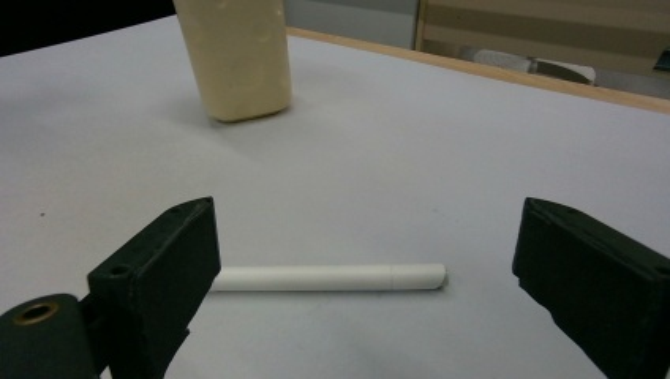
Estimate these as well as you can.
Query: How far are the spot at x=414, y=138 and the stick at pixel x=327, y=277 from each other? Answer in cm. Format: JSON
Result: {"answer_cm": 16.0}
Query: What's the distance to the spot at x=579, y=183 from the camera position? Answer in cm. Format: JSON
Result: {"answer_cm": 23.7}
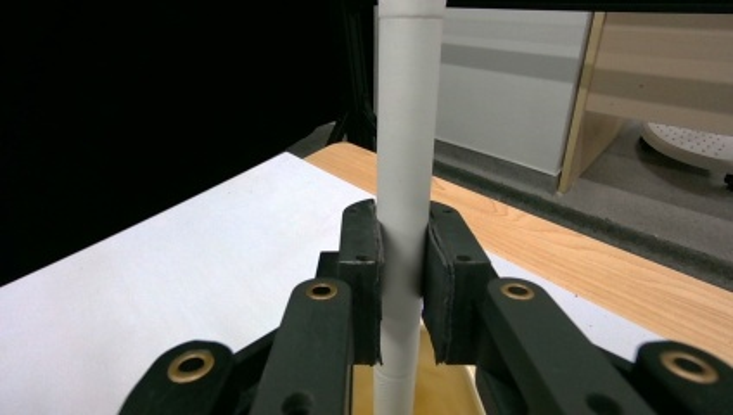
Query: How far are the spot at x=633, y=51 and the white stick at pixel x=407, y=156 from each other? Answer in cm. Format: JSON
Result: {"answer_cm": 126.5}
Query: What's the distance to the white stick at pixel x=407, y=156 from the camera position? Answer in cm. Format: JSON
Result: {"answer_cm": 8.4}
